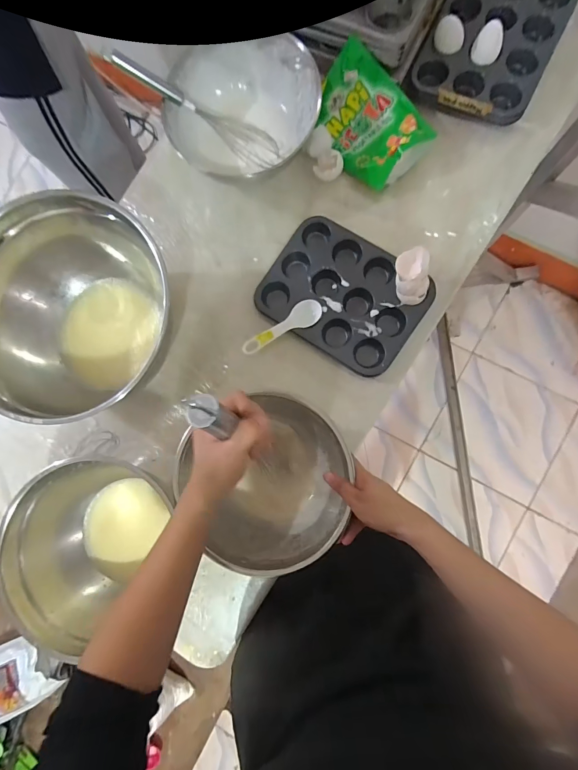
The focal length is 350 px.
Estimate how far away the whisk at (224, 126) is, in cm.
56.4
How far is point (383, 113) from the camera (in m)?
0.534
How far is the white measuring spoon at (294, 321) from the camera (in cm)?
56.9
